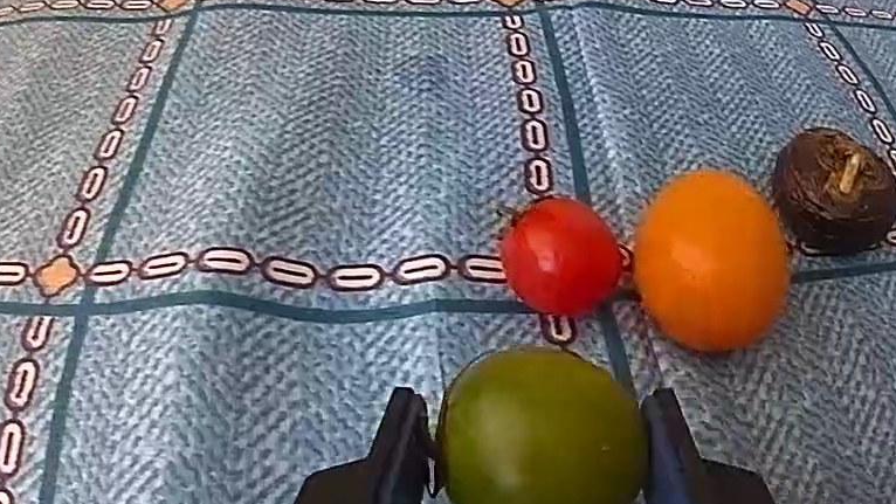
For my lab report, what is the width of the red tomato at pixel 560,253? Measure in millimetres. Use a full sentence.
In reality, the red tomato at pixel 560,253 is 27 mm wide.
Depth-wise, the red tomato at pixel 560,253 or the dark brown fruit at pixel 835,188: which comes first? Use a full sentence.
Between the dark brown fruit at pixel 835,188 and the red tomato at pixel 560,253, the nearer to the camera turns out to be the red tomato.
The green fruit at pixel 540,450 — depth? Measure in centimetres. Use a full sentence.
Relative to the camera, the green fruit at pixel 540,450 sits at a depth of 10.3 cm.
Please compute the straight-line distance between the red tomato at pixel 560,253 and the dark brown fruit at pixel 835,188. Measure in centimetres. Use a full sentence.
Taking depth into account, the red tomato at pixel 560,253 and the dark brown fruit at pixel 835,188 are 8.1 cm apart.
